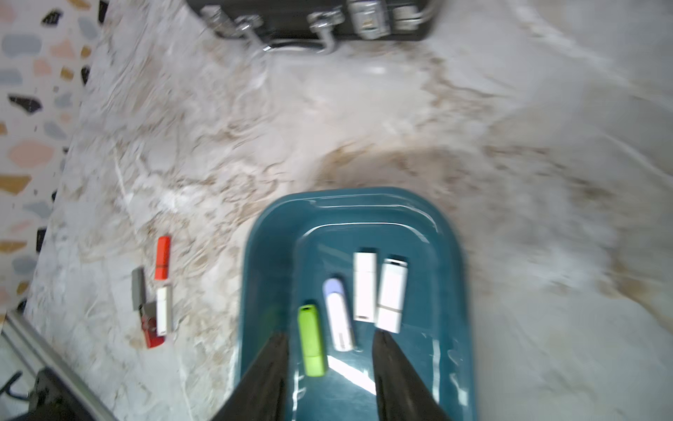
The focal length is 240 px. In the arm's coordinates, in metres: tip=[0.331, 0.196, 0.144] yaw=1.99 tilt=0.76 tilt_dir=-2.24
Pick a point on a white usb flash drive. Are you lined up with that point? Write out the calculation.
White usb flash drive: at (393, 271)
Spot straight below the gripper: (388, 299)
Offset right in the picture: about 0.006 m
Offset up in the picture: about 0.023 m
Picture right, in the arm's axes = (cos(yaw), sin(yaw)) = (cos(1.99), sin(1.99)) = (-0.407, 0.913)
Picture up, in the arm's axes = (-sin(yaw), cos(yaw)) = (-0.913, -0.407)
Move = offset right * picture right + offset up * picture up = 0.006 * (-0.407, 0.913) + 0.023 * (-0.913, -0.407) = (-0.023, -0.004) m
Goal = tip + move = (0.331, 0.196) + (-0.023, -0.004) = (0.308, 0.192) m
Length of the move = sqrt((-0.023)^2 + (-0.004)^2) = 0.023 m
Lined up (within 0.02 m)? 0.023 >= 0.02, so no
